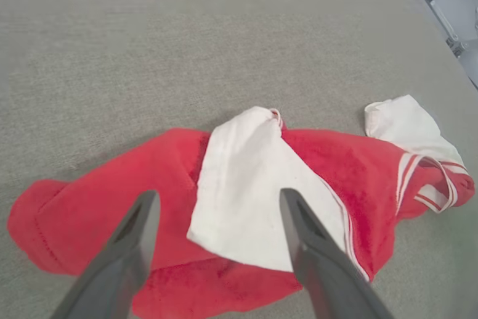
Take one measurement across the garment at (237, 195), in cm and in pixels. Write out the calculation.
Actual size ~ 13.1 cm
Opposite edges: (220, 124), (265, 305)
Size in pixels = sqrt((265 - 220)**2 + (305 - 124)**2) = 187 px
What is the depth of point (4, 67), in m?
0.231
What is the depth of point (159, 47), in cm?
28.5
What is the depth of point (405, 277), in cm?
30.4
